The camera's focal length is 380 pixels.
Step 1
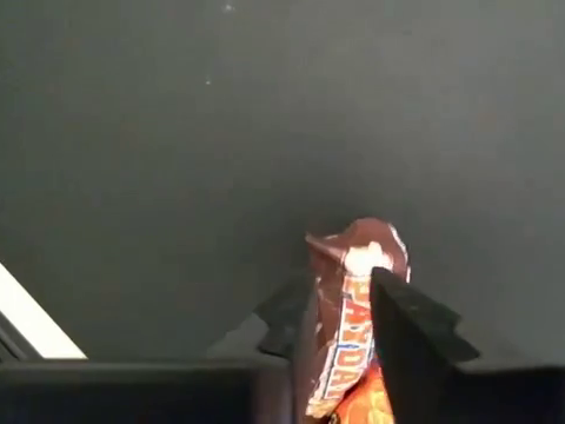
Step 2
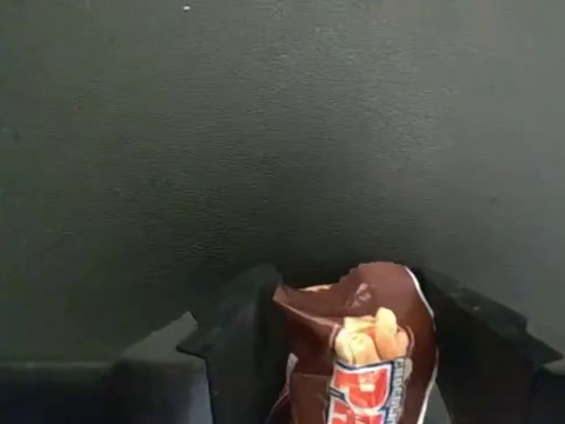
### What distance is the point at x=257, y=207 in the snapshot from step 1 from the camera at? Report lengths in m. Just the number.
0.160

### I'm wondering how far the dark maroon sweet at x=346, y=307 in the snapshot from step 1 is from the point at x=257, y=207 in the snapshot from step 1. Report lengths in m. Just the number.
0.058

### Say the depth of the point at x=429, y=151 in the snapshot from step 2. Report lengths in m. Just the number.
0.087

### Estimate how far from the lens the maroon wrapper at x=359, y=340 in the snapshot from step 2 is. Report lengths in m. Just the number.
0.071

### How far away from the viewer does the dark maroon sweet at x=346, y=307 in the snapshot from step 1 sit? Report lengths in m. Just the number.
0.126

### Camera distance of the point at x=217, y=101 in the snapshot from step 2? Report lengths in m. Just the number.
0.088

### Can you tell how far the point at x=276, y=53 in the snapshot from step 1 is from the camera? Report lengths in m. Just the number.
0.149

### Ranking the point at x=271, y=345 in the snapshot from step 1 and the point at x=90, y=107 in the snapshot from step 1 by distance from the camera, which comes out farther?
point at x=90, y=107 in the snapshot from step 1

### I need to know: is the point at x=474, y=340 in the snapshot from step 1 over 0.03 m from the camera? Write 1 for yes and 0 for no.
1

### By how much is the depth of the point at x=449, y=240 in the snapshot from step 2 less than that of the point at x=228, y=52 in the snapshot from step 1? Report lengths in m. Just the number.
0.061

